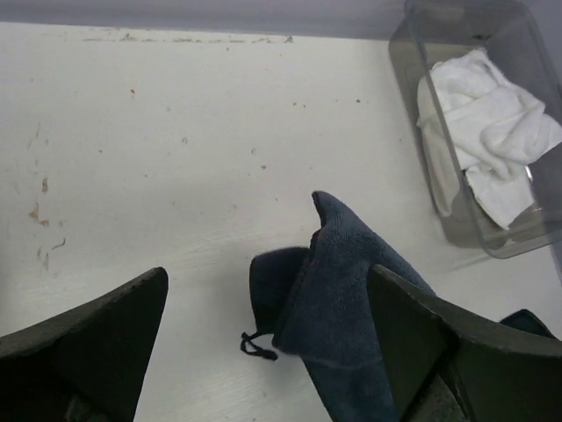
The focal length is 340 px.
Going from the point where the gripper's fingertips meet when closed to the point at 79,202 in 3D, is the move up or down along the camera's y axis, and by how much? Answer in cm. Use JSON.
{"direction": "up", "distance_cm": 3.7}

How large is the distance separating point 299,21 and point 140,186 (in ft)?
1.12

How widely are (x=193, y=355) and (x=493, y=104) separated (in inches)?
23.87

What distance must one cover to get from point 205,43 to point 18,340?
48.3 centimetres

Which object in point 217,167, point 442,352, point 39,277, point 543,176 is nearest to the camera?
point 442,352

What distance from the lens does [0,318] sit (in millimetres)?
334

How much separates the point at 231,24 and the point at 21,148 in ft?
1.03

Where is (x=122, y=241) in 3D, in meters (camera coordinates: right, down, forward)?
(-0.187, 0.031, 0.387)

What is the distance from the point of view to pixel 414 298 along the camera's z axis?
10.4cm

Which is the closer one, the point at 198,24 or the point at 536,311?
the point at 198,24

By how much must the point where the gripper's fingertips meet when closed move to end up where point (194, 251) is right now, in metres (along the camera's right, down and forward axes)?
(-0.103, 0.021, 0.265)

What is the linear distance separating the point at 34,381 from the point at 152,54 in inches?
18.29

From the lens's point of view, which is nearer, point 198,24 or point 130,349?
point 130,349

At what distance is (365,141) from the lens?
0.54m

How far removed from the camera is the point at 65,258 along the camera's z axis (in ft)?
1.19

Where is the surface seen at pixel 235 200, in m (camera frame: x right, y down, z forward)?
(-0.066, -0.017, 0.444)

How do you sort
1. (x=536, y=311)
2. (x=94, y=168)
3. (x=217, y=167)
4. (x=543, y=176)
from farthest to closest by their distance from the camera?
(x=543, y=176) → (x=536, y=311) → (x=217, y=167) → (x=94, y=168)

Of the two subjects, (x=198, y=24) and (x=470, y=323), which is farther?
(x=198, y=24)

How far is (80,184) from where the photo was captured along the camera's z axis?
1.259ft

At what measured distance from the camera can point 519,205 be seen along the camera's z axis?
605 millimetres

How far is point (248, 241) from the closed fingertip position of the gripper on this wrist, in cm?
29.4

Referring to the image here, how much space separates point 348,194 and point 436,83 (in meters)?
0.26

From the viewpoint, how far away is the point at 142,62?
43.8 cm

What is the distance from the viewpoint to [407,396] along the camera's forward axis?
0.10 m

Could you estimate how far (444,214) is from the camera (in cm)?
54.7

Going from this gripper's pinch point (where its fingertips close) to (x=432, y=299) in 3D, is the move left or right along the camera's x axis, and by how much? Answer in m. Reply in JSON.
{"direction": "right", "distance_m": 0.053}

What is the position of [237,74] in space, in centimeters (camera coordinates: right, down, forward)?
(-7.0, -19.7, 48.3)
